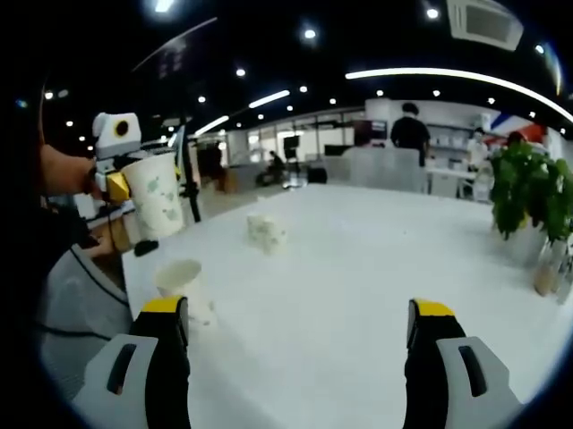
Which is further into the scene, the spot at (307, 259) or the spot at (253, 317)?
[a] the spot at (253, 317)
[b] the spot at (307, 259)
b

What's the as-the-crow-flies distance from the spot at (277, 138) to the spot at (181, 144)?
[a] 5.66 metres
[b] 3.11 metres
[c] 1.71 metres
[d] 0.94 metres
a

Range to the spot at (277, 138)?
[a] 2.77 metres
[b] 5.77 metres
b

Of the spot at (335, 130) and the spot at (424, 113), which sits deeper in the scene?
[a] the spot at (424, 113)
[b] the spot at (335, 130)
b

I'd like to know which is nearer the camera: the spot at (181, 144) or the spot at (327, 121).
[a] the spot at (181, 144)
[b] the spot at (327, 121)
a

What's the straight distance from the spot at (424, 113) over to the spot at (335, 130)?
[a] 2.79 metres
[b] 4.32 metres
a

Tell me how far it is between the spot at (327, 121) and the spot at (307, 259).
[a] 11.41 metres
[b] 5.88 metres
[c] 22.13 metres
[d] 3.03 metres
b

